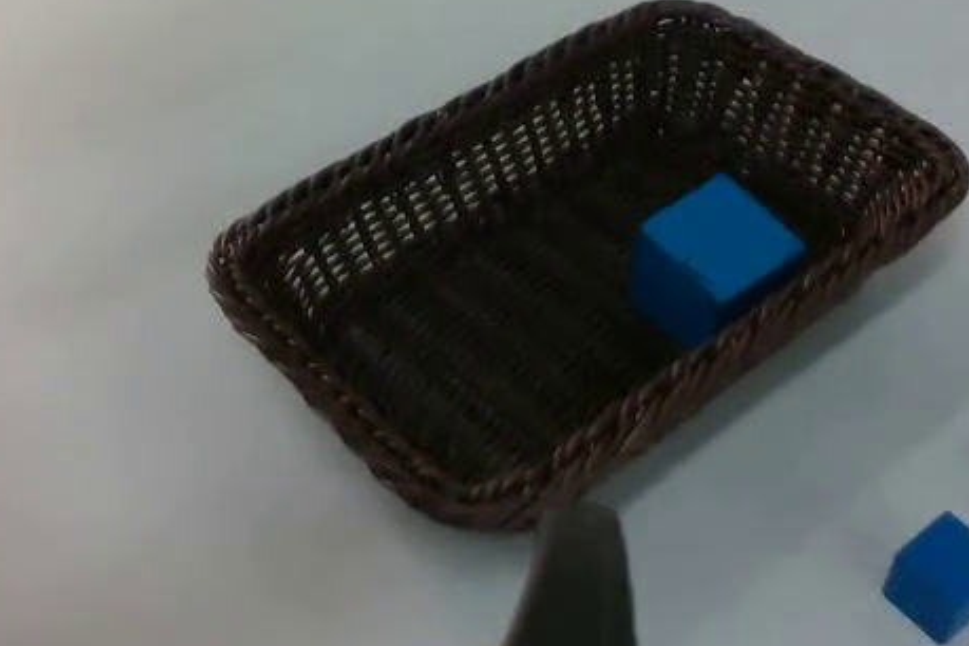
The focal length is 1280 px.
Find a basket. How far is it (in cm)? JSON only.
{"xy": [433, 286], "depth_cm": 59.3}
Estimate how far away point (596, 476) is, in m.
0.46
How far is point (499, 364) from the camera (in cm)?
55.7
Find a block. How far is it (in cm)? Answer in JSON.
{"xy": [946, 575], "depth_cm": 45.9}
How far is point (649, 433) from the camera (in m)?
0.47
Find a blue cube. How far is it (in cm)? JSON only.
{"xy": [712, 254], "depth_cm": 52.6}
